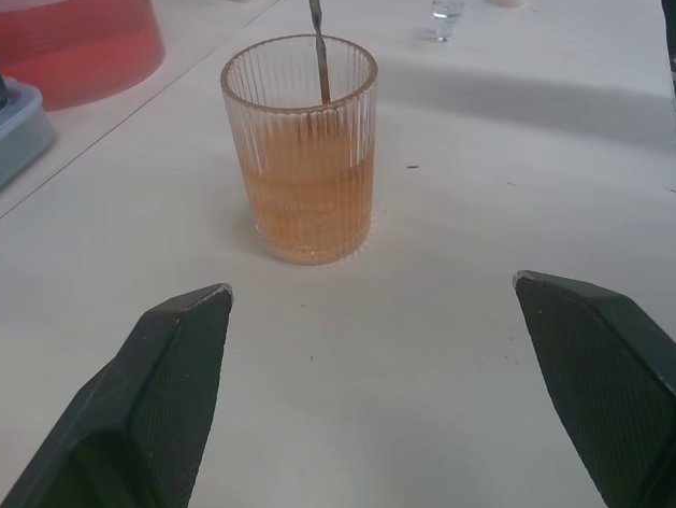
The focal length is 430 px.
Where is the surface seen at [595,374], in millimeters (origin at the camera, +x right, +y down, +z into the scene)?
(44, 20, 72)

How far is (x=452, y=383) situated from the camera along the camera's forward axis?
18.1 centimetres

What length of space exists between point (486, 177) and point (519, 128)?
0.203 feet

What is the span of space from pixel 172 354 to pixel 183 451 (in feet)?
0.054

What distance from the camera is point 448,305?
208 mm

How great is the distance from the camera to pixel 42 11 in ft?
0.935

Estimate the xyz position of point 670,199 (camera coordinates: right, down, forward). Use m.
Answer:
(0.195, -0.032, 0.246)

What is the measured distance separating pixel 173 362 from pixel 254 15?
0.472 m

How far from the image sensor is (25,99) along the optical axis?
0.281 metres

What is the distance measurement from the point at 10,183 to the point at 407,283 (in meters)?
0.276

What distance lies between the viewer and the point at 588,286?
81 millimetres

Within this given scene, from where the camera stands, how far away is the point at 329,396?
0.181m

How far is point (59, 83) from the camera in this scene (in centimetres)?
31.6

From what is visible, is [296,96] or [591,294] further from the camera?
[296,96]

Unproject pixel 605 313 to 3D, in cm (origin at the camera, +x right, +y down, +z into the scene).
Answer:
(4.5, 1.0, 7.1)

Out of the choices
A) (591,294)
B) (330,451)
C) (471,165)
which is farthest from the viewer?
(471,165)

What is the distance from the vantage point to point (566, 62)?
1.168 ft

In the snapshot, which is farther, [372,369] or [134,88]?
[134,88]

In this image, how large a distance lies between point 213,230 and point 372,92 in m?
0.124

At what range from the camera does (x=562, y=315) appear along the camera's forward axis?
8.1cm

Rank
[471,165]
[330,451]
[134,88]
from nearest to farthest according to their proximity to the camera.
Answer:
[330,451], [471,165], [134,88]

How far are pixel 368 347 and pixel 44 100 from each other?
0.317 metres

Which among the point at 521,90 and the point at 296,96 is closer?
the point at 296,96
